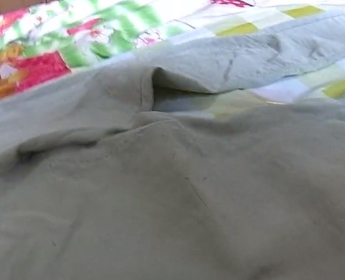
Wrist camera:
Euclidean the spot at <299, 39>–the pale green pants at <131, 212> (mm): 305
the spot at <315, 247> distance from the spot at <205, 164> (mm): 86
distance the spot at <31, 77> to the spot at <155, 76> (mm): 270
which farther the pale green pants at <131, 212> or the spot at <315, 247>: pale green pants at <131, 212>
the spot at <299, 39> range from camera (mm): 401
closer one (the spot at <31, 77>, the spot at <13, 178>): spot at <13, 178>
